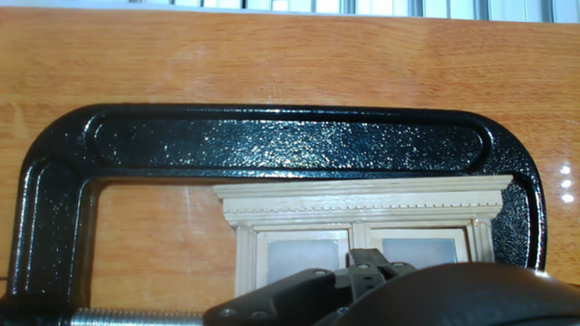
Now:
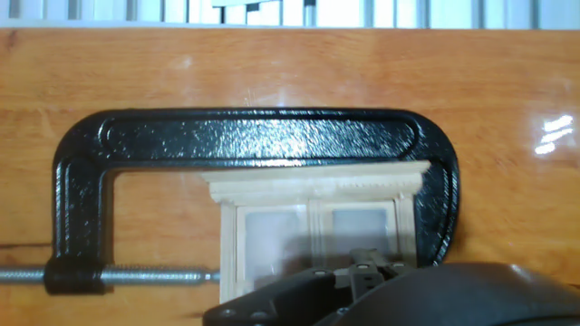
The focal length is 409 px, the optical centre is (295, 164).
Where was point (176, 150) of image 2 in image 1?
[181, 156]
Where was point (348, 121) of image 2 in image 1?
[400, 125]
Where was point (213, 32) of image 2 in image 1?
[232, 17]
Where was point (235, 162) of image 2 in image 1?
[256, 172]
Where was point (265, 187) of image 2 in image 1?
[295, 205]
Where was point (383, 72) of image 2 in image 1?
[439, 70]
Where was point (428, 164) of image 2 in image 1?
[509, 178]
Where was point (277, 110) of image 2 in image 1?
[309, 110]
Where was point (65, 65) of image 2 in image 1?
[49, 52]
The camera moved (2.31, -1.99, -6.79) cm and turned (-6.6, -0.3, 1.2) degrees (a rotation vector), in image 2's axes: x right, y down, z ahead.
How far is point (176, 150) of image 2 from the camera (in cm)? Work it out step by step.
In image 1: (181, 156)
Lens distortion: small
Without the rotation = (181, 156) rotated by (6.6, 0.3, -1.2) degrees = (182, 111)
Parallax in y = 111 - 150 = -39 px
Pixels from centre = 111 - 164 = -53 px
Depth = (focal length × move down - pixels from centre × move ahead) / parallax = (409 × (-1.99) - (-53) × (-6.79)) / (-39) = (-813.91 - 359.87) / (-39) = -1173.78 / (-39) = 30.1 cm
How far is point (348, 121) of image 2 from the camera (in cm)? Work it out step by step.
In image 1: (400, 125)
Lens distortion: small
Without the rotation = (400, 125) rotated by (6.6, 0.3, -1.2) degrees = (403, 74)
Parallax in x = 403 - 348 = 55 px
Pixels from centre = 403 - 295 = 108 px
Depth = (focal length × move right - pixels from centre × move ahead) / parallax = (409 × 2.31 - 108 × (-6.79)) / 55 = (944.79 - (-733.32)) / 55 = 1678.11 / 55 = 30.5 cm
